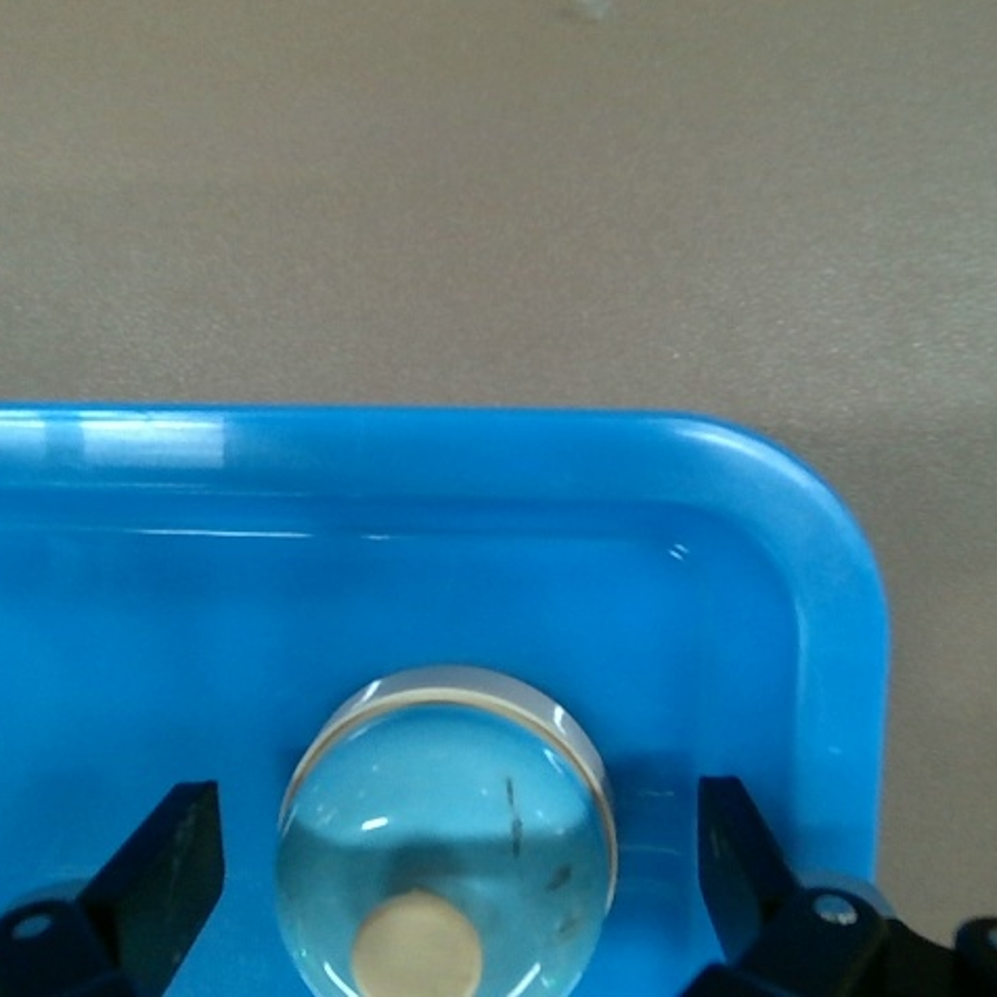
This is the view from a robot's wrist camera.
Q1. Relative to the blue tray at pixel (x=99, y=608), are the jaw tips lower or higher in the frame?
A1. lower

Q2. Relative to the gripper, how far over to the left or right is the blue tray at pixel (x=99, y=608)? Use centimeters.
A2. left by 7.2 cm

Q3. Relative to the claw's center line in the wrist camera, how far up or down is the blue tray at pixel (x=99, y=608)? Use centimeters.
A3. up by 3.7 cm

